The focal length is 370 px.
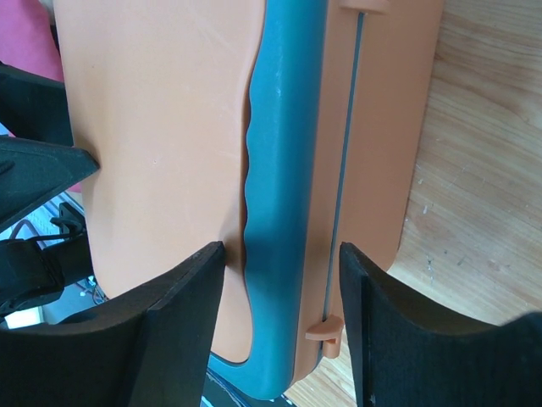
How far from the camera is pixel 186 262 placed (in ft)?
0.39

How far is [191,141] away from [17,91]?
16.6 centimetres

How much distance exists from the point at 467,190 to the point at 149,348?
0.22 meters

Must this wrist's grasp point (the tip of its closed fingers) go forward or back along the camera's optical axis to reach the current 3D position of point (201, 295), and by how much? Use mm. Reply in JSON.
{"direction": "back", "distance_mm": 39}

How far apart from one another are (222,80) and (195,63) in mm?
15

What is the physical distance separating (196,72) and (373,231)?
12.3 cm

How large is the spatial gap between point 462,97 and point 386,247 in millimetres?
105

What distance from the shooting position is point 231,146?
5.20 inches

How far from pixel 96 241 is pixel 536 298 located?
0.28 metres

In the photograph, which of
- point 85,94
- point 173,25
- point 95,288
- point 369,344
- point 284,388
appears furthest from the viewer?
point 95,288

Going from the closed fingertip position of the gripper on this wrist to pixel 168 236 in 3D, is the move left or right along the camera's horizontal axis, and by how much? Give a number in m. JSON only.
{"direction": "left", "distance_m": 0.052}

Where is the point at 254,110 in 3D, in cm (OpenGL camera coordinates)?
(-0.5, 3.1, -12.2)

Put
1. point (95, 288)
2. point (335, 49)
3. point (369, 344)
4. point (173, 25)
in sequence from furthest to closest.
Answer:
1. point (95, 288)
2. point (173, 25)
3. point (335, 49)
4. point (369, 344)

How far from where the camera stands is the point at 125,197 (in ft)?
0.62

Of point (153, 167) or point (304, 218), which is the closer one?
point (304, 218)

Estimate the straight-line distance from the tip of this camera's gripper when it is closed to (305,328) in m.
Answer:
0.04

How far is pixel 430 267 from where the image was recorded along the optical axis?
25.9 centimetres

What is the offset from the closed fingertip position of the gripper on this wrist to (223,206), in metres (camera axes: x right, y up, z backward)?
(-0.023, 0.018, 0.005)

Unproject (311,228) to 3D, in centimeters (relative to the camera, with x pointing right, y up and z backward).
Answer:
(1.5, -0.9, -13.5)

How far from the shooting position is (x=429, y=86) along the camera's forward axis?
0.23m

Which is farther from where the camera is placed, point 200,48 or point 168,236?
point 168,236

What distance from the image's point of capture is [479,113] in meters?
0.21

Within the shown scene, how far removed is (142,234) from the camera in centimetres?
18.8

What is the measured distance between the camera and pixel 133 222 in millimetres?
191

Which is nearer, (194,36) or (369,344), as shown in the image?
(369,344)

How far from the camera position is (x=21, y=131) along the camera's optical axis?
25.3 centimetres

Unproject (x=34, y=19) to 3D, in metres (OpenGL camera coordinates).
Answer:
(-0.260, 0.202, -0.415)
